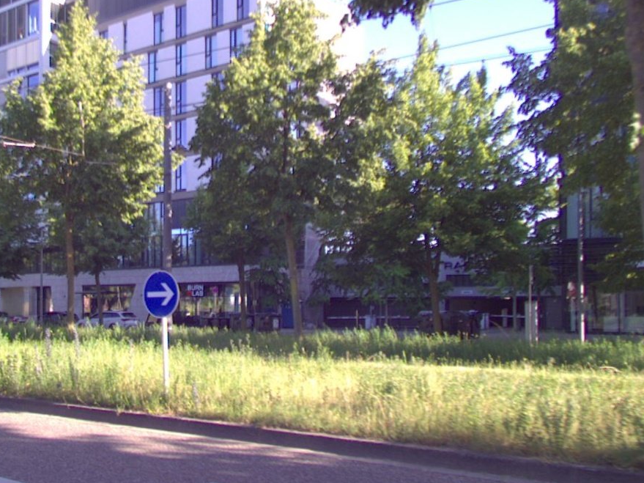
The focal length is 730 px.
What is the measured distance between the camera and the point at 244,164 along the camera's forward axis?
22.5 m

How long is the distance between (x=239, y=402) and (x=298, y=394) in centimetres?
72

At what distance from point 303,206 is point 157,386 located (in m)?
12.2

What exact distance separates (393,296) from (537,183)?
19.1m

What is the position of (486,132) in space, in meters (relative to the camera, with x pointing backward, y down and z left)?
(-30.33, -4.02, -6.13)

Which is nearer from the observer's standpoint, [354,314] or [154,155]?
[154,155]

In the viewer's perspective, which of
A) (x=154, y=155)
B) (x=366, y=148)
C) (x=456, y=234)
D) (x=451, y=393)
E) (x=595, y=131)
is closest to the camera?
(x=451, y=393)

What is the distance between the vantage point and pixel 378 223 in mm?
31687

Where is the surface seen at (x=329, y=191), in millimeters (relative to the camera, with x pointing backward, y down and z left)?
(-20802, -1322, -156)

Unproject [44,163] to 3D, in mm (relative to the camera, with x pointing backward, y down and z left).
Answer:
(-28171, -3106, 11080)

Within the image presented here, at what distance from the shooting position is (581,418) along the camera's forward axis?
21.8 ft

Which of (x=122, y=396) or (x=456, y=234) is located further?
(x=456, y=234)

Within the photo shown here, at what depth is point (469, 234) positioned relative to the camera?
104 ft

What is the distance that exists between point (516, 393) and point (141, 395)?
4346 mm

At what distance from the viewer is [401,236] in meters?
29.7

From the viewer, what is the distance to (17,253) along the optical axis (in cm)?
4454

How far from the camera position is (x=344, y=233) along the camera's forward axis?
31289 millimetres

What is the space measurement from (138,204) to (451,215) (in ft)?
41.1

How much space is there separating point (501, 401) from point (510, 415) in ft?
3.82

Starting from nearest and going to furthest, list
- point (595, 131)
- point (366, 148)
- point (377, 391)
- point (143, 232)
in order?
point (377, 391) < point (595, 131) < point (366, 148) < point (143, 232)

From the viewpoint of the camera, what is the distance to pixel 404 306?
53264 mm

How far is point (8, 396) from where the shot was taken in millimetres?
9678
